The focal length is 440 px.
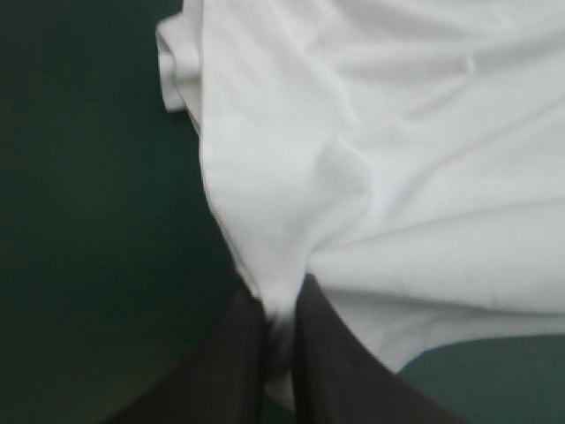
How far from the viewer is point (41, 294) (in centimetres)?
27.1

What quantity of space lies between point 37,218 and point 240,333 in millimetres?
250

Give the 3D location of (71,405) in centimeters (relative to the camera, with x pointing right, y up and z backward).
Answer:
(-11.9, -12.3, -25.2)

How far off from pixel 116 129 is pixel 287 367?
0.777 feet

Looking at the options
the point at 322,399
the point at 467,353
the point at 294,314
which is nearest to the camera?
the point at 322,399

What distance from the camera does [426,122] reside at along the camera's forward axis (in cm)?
22.9

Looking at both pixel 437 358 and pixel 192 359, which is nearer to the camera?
pixel 192 359

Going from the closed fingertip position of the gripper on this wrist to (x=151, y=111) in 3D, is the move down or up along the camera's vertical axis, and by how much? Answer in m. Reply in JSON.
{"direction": "up", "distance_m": 0.085}

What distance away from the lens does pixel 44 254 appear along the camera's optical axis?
10.95 inches

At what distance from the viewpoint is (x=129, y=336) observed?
0.259 meters

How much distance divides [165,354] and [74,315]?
0.202 feet

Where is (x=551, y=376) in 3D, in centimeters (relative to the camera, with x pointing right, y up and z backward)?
(14.4, -9.9, -23.3)

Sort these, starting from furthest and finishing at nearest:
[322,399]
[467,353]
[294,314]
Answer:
[467,353] > [294,314] > [322,399]

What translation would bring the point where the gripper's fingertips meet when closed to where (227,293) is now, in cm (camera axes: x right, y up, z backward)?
(-3.2, -3.0, -14.1)

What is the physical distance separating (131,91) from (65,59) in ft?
0.192

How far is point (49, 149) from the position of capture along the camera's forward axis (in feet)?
0.982

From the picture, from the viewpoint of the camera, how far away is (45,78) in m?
0.316

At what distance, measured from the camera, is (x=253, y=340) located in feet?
0.274

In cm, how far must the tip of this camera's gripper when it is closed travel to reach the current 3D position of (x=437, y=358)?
15.8

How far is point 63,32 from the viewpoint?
1.070 ft

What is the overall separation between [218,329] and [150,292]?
192 mm

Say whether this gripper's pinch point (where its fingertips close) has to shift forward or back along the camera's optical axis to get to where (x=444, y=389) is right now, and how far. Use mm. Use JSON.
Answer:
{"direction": "forward", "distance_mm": 115}

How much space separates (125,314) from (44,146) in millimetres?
131

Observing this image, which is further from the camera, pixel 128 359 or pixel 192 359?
pixel 128 359

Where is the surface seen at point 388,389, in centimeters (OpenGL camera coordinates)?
(1.7, -3.0, -6.7)

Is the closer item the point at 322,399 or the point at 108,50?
the point at 322,399

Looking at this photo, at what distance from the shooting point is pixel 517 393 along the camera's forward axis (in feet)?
0.763
